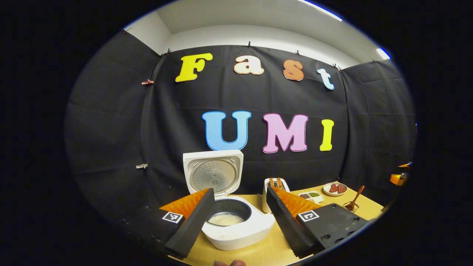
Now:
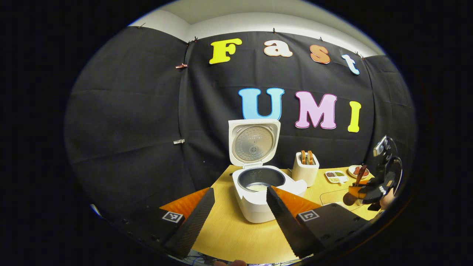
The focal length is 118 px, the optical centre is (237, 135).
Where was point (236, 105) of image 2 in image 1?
[200, 130]
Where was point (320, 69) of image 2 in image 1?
[292, 87]
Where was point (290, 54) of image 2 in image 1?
[261, 71]
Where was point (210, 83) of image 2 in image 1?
[173, 103]
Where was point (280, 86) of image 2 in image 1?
[247, 109]
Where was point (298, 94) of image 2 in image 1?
[266, 116]
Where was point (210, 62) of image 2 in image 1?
[176, 79]
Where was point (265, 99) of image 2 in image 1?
[231, 124]
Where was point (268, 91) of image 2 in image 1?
[234, 114]
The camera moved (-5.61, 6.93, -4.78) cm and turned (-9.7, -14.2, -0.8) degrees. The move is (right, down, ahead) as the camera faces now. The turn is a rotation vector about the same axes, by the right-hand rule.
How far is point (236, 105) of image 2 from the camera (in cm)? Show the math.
In image 1: (200, 130)
Lens distortion: too large to triangulate
Depth by eye ≈ 84.9 cm
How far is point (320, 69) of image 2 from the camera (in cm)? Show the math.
In image 1: (292, 87)
Lens distortion: too large to triangulate
Depth by eye ≈ 59.5 cm
